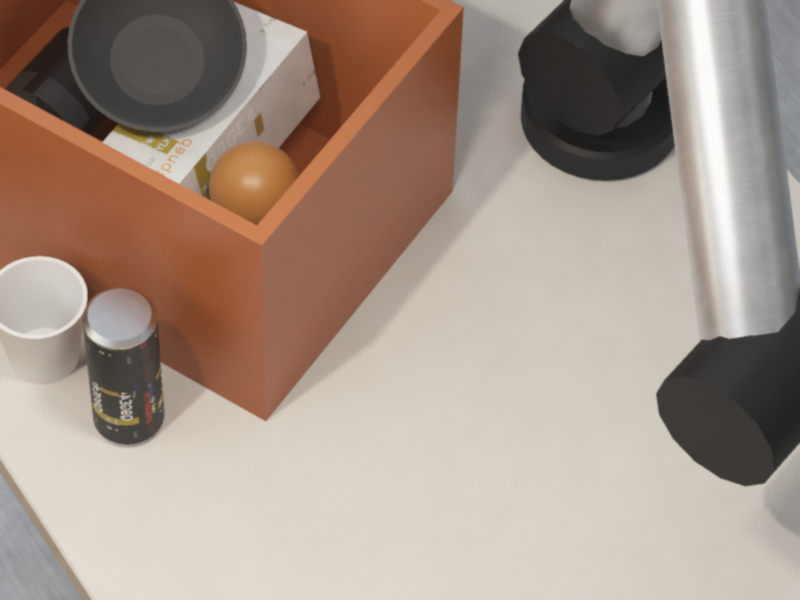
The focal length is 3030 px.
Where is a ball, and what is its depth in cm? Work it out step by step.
Location: (251, 179)
Endpoints: (224, 207), (275, 147)
Span in pixels = sqrt((275 - 224)**2 + (207 - 147)**2) = 79 px
Real span ~ 5.8 cm
Depth = focal length * real span / span in pixels = 3030 * 5.8 / 79 = 222.5 cm
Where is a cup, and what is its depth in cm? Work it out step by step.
Location: (41, 318)
Endpoints: (43, 257), (43, 383)
Span in pixels = 383 - 257 = 126 px
Real span ~ 9.5 cm
Depth = focal length * real span / span in pixels = 3030 * 9.5 / 126 = 228.5 cm
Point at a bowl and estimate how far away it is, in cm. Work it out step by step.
Location: (157, 59)
Endpoints: (71, 66), (244, 66)
Span in pixels = 244 - 71 = 173 px
Real span ~ 12.5 cm
Depth = focal length * real span / span in pixels = 3030 * 12.5 / 173 = 218.9 cm
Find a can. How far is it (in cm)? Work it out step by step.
Location: (124, 365)
Endpoints: (88, 370), (160, 362)
Span in pixels = sqrt((160 - 88)**2 + (370 - 362)**2) = 72 px
Real span ~ 5.2 cm
Depth = focal length * real span / span in pixels = 3030 * 5.2 / 72 = 218.8 cm
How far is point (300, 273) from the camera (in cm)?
216.5
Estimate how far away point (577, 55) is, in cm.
229.0
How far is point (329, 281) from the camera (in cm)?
222.7
